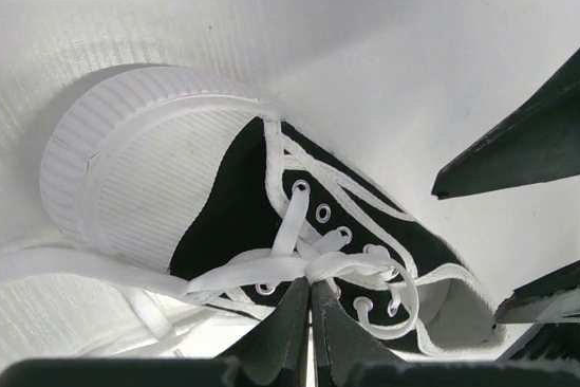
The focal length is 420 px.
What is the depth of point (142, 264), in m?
0.15
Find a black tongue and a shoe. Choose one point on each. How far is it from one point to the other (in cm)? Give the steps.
Black tongue: pixel (238, 222), depth: about 16.3 cm
Shoe: pixel (190, 191), depth: about 15.1 cm
Difference in the image plane: about 1.9 cm
Depth difference = 16.3 - 15.1 = 1.2 cm
Distance = sqrt(difference in the image plane^2 + depth difference^2) = sqrt(1.9^2 + 1.2^2) = 2.2 cm
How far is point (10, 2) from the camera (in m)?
0.13
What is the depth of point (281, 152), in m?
0.16
